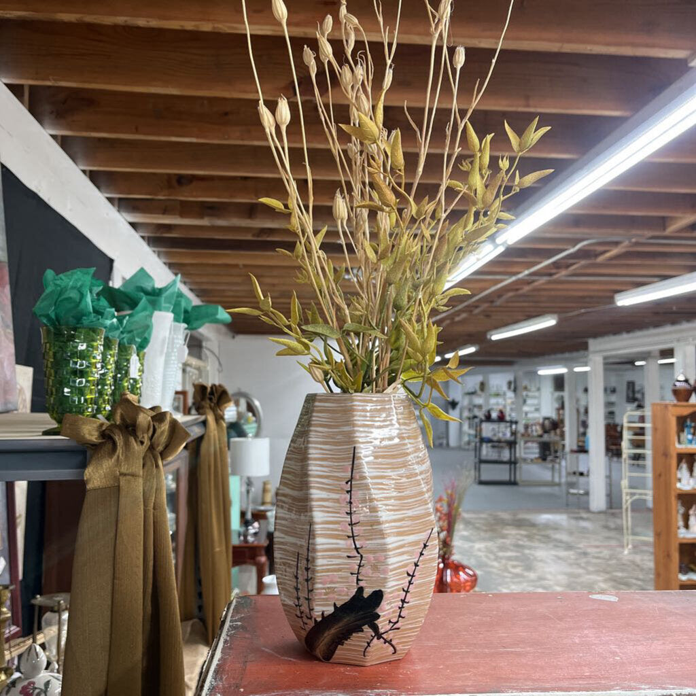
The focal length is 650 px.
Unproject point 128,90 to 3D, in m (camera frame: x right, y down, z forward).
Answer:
(-0.79, -0.93, 2.35)

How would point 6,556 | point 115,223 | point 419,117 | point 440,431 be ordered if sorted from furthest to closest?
point 440,431 > point 115,223 > point 419,117 > point 6,556

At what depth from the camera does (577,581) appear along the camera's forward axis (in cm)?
670

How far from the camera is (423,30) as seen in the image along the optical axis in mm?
2025

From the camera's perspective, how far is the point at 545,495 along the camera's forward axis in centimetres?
1362

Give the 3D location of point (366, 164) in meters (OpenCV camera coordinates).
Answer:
(0.03, -0.26, 0.93)

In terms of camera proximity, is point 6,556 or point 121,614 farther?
point 6,556

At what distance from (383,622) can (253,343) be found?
30.2 ft

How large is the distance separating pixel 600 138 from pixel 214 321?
6.78 feet

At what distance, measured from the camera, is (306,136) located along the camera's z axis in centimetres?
283

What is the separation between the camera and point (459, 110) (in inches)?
108

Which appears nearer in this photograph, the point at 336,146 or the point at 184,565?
the point at 336,146

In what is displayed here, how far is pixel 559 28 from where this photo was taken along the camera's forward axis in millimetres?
2082

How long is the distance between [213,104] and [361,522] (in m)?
2.42

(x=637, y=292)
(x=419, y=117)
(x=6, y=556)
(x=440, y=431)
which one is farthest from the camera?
(x=440, y=431)

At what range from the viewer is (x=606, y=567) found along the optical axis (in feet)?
24.1

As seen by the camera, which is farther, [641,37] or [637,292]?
[637,292]

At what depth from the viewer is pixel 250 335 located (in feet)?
32.8

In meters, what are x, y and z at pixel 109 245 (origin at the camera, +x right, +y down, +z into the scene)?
(-1.26, -0.54, 3.46)

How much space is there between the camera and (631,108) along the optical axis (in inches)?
101

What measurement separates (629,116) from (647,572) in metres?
6.08

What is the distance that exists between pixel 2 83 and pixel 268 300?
1.83 meters

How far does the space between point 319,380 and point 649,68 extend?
2.29 m
